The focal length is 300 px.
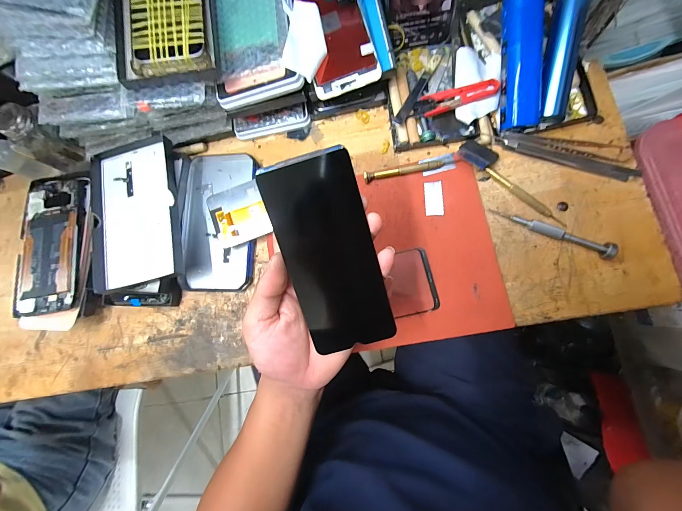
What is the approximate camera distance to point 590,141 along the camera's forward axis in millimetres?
334

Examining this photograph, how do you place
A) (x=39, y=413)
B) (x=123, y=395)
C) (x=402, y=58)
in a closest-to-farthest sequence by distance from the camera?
(x=402, y=58)
(x=39, y=413)
(x=123, y=395)

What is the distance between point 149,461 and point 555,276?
4.138 ft

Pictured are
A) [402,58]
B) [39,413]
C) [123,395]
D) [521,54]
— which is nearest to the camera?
[521,54]

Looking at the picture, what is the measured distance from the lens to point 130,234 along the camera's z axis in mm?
364

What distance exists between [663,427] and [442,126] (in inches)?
20.64

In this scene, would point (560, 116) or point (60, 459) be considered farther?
point (60, 459)

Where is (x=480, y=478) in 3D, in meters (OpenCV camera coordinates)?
(0.127, 0.203, 0.276)

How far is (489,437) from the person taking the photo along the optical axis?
1.207 ft

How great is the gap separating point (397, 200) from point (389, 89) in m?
0.137

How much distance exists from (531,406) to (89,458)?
31.62 inches

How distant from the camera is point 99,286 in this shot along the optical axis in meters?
0.347

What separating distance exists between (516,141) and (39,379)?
64.9 centimetres

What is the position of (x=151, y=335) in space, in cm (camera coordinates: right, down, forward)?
(-23.9, 10.1, 38.1)

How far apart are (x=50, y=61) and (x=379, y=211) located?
361mm

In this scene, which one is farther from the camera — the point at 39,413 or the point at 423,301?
the point at 39,413

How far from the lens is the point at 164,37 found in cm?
30.1

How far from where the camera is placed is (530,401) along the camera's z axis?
40.3cm

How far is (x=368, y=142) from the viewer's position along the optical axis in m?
0.377

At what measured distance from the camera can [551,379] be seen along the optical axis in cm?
75.6

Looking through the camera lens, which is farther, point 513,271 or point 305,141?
point 305,141

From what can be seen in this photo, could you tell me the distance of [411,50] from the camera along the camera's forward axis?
0.376 metres

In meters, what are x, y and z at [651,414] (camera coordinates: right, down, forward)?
(0.444, 0.228, 0.433)
